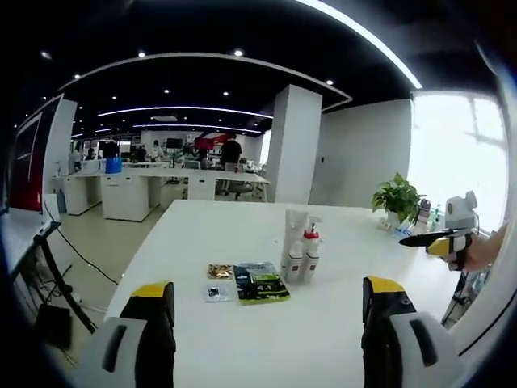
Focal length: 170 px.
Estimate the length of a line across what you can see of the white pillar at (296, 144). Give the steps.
Actual span ≈ 86.4 cm
Edges: (270, 141), (317, 147)
Span in pixels = √((317 - 270)² + (147 - 141)²) = 47 px
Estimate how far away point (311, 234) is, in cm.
41.4
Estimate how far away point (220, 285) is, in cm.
36.6
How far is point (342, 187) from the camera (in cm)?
310.3
